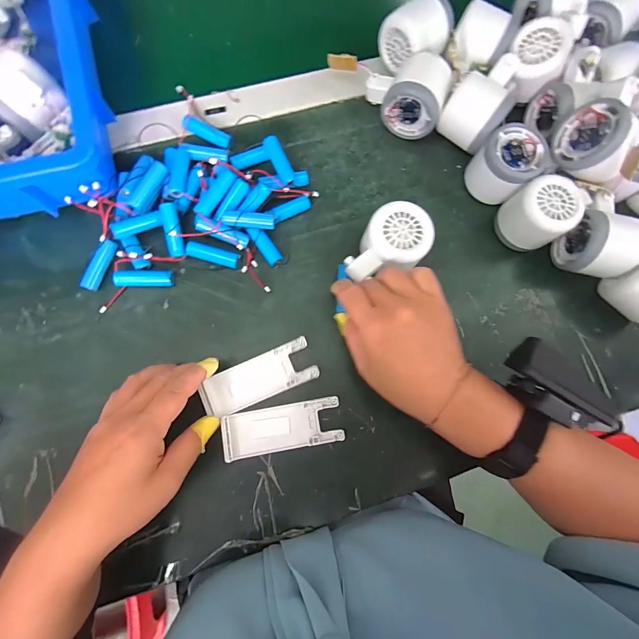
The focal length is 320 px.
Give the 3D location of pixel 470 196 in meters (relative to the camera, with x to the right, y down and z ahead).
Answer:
(0.162, -0.132, 0.347)

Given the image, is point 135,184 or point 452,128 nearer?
point 135,184

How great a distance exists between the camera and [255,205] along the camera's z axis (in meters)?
0.323

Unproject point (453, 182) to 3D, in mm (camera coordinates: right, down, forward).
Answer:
(146, -149, 352)

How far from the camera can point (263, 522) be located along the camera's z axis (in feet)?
0.936

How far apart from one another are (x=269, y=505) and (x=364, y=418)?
0.374 ft

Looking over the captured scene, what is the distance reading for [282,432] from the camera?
0.298 m

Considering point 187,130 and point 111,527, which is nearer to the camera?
point 111,527

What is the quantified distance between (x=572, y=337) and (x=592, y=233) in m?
0.104

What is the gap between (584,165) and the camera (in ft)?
0.974

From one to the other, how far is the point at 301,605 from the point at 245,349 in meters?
0.197

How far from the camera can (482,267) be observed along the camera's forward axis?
0.342 m

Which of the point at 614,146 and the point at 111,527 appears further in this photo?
the point at 614,146

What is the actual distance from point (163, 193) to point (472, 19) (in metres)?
0.354

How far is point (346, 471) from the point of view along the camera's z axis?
295 millimetres

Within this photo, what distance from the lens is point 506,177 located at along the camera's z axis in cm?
30.6

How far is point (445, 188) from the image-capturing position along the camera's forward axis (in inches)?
13.83

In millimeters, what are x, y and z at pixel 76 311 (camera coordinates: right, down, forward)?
(-232, -7, 308)

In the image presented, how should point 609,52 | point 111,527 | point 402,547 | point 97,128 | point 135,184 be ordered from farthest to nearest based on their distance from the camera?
1. point 609,52
2. point 135,184
3. point 97,128
4. point 402,547
5. point 111,527

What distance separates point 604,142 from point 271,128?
313mm

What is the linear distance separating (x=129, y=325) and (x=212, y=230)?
4.79 inches

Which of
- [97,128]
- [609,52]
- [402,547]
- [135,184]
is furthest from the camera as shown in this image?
[609,52]

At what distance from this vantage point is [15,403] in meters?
0.289
